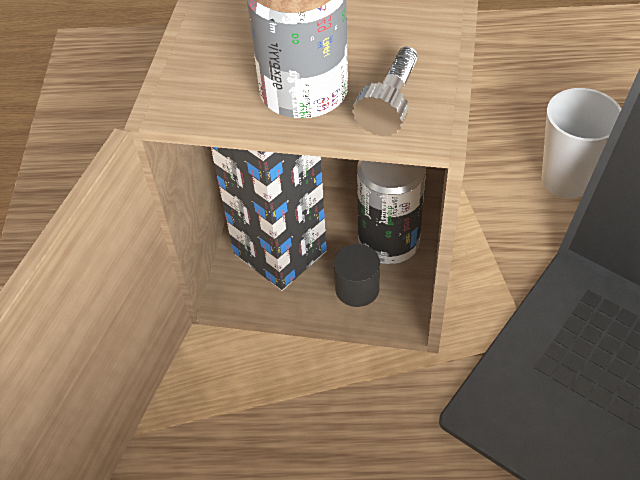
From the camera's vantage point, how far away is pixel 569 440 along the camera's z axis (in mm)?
758

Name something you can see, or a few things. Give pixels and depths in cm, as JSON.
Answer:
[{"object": "bolt", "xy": [386, 98], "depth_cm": 59.2}, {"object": "can", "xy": [390, 208], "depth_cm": 80.3}]

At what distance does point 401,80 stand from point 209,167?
0.283 metres

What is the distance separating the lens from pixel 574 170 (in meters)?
0.896

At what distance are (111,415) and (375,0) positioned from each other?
1.397ft

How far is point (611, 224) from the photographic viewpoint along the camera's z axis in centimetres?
83.8

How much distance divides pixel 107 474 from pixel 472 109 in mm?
602

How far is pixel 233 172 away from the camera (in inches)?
30.13

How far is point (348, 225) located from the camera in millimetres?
915

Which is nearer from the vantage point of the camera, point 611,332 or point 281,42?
point 281,42

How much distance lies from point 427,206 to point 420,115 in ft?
0.998

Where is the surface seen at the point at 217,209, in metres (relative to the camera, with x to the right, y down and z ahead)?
(-0.109, -0.032, 0.888)

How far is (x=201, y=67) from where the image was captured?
67.4 cm

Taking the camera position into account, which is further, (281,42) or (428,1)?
(428,1)

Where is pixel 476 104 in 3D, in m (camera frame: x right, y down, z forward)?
(0.194, -0.168, 1.039)

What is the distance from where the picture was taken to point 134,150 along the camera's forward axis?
0.648 metres

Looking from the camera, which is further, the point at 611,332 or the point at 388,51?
the point at 611,332

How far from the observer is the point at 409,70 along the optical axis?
24.85 inches
